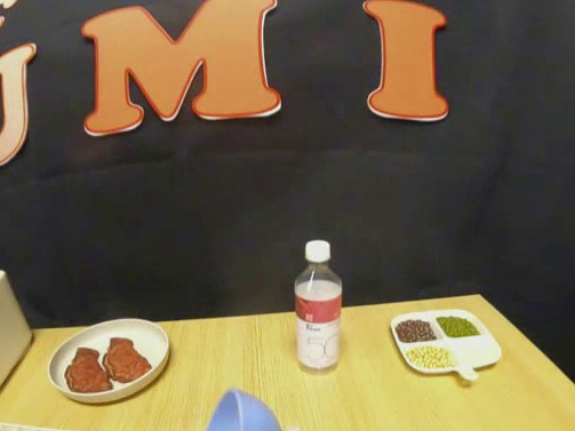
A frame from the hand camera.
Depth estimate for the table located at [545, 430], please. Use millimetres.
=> Its depth is about 282 mm.
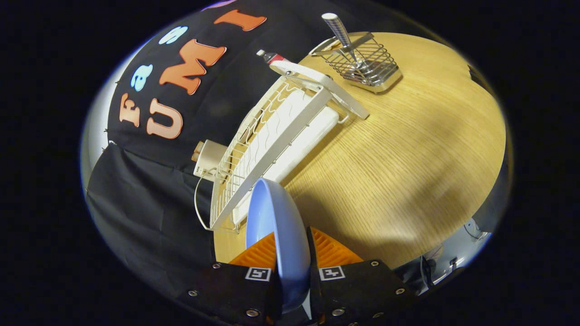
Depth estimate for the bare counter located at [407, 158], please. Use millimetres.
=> Its depth is about 120 mm.
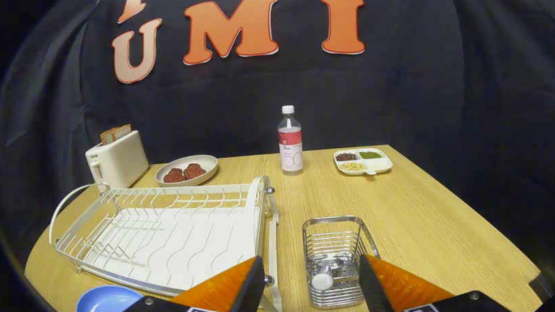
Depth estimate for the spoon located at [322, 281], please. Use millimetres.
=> Its depth is about 197 mm.
